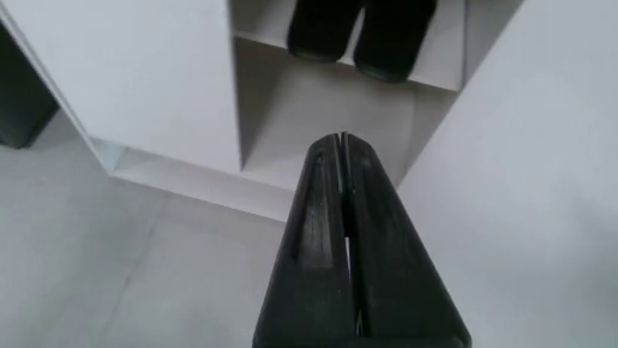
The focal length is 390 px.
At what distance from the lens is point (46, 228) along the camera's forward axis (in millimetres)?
796

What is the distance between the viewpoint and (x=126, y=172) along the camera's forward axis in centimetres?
86.7

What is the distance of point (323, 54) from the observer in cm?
53.8

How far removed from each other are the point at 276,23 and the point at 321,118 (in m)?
0.25

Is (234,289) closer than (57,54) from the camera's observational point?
No

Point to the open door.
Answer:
[580,159]

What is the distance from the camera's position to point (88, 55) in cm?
54.3

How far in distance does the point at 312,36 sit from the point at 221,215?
0.47 meters

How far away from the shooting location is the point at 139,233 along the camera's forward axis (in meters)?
0.84

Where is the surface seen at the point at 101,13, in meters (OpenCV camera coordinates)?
(-0.250, -0.193, 0.471)

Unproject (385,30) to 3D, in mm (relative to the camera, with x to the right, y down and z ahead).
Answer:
(105, -197, 535)

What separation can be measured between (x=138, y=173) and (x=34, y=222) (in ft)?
0.71

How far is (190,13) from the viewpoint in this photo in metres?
0.45

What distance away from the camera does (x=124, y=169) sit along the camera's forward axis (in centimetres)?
86.8

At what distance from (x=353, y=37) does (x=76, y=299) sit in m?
0.71

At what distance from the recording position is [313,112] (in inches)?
31.68
